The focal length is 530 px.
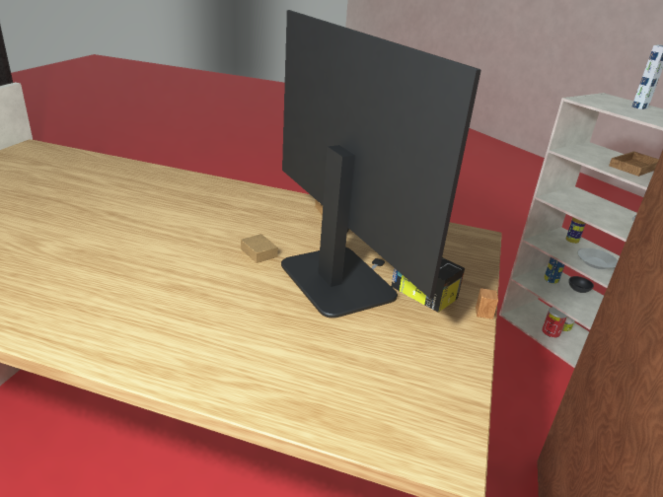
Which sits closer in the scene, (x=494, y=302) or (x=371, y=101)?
(x=371, y=101)

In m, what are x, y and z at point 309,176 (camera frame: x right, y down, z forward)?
(-0.046, -0.151, 1.095)

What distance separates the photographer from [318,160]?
1.05 meters

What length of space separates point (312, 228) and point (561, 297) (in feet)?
4.26

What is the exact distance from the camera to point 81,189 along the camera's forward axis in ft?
4.47

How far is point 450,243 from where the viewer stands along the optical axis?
4.130ft

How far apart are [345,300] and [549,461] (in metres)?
0.93

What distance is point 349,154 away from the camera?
0.92 meters

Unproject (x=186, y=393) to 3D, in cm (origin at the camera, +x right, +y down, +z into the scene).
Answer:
(-21.5, 21.7, 78.5)

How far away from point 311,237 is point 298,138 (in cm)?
24.1

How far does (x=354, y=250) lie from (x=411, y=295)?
0.20 meters

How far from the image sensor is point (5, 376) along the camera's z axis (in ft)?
5.77

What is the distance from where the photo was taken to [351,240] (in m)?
1.24

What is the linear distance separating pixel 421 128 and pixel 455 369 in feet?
1.31

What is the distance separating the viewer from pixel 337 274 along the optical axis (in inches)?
40.76

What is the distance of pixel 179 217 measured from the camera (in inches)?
49.98

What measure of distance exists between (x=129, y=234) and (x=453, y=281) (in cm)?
71.3

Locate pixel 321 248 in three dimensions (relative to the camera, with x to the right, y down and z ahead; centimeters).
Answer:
(-2.1, 0.1, 104.9)

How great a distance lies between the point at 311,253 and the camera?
114.7 cm
